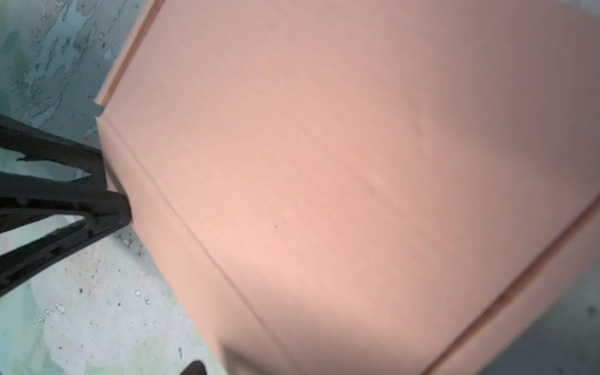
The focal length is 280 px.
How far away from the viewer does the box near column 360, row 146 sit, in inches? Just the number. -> 2.9
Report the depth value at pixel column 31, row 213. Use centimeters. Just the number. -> 10.6
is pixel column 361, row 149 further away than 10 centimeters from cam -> no
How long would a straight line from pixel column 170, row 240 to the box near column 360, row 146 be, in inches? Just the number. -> 3.1
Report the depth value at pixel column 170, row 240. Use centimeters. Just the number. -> 10.7
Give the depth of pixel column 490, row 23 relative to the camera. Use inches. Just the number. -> 2.7
